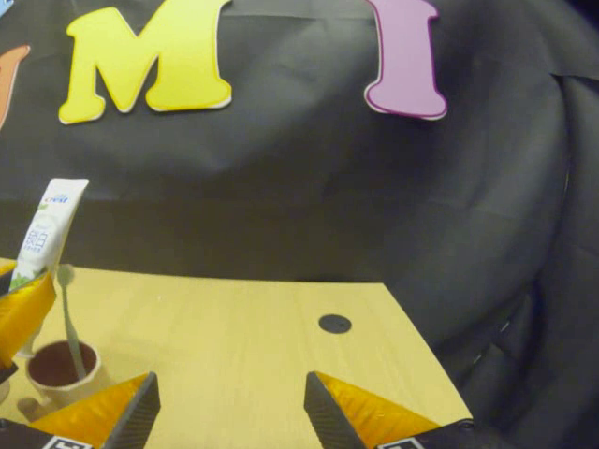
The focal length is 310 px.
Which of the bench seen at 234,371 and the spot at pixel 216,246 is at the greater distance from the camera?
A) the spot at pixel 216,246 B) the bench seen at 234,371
A
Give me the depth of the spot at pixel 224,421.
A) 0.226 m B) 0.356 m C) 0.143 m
A
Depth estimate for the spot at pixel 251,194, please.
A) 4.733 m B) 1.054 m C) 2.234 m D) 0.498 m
D
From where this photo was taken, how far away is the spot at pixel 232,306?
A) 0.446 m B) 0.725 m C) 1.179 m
A
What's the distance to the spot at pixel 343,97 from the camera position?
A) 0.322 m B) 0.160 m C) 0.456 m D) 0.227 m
C
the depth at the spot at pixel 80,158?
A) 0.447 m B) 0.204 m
A
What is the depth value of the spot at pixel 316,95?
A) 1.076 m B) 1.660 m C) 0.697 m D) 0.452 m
D
